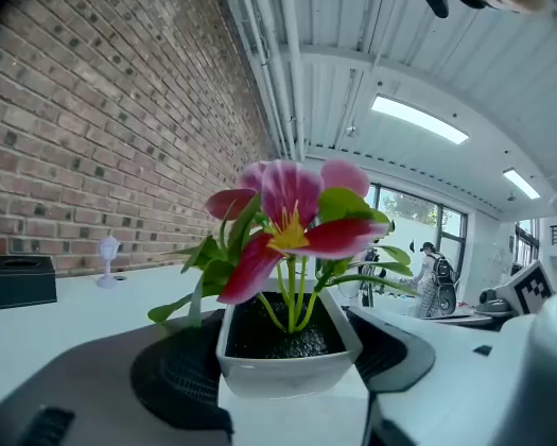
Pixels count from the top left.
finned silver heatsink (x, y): Not in the image.
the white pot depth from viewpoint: 6 centimeters.
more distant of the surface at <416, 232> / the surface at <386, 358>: The surface at <416, 232>.
